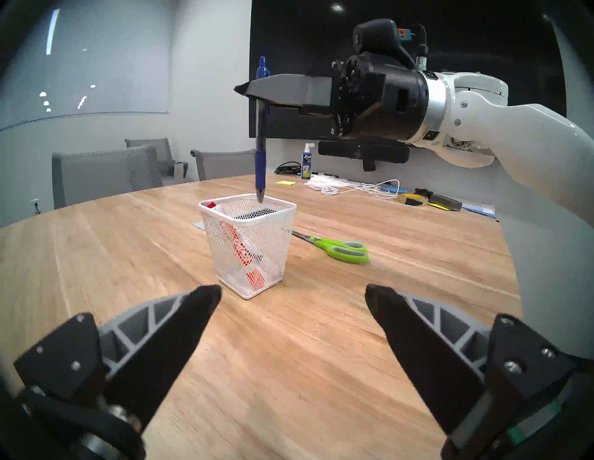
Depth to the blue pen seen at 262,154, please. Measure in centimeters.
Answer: roughly 22.2cm
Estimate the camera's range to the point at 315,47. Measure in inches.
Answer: roughly 42.1in
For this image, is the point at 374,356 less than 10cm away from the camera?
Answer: no
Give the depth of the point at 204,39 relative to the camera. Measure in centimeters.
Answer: roughly 166.5cm
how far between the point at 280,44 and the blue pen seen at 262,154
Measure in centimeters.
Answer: roughly 137.4cm
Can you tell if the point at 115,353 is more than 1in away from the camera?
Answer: yes
